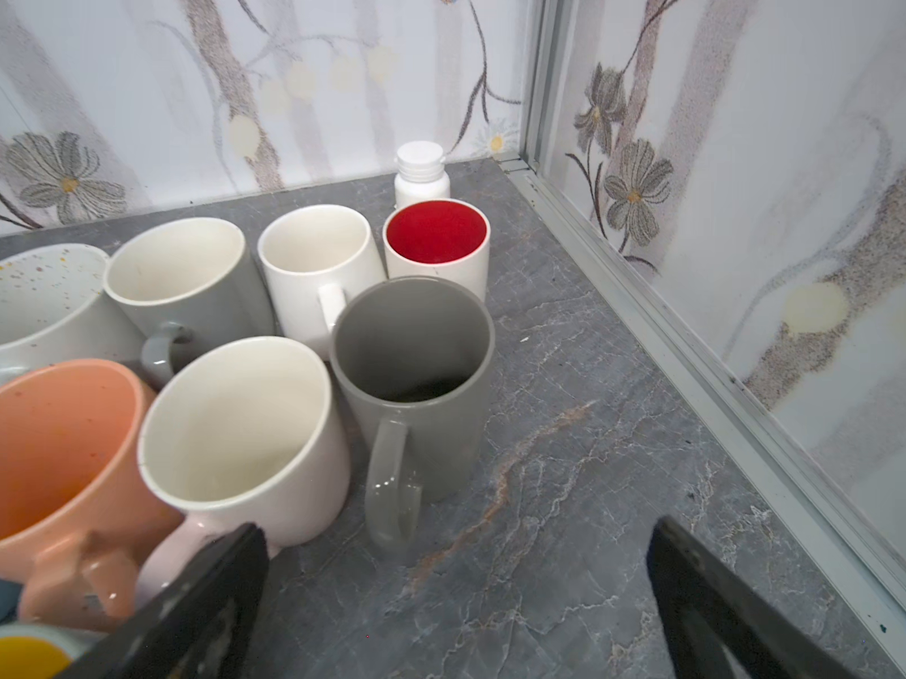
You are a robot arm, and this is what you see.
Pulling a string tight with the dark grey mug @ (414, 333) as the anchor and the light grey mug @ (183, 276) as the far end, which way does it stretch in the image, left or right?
left
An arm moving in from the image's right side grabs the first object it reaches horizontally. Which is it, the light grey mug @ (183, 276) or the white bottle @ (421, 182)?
the white bottle
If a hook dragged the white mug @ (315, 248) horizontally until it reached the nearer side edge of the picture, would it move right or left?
left
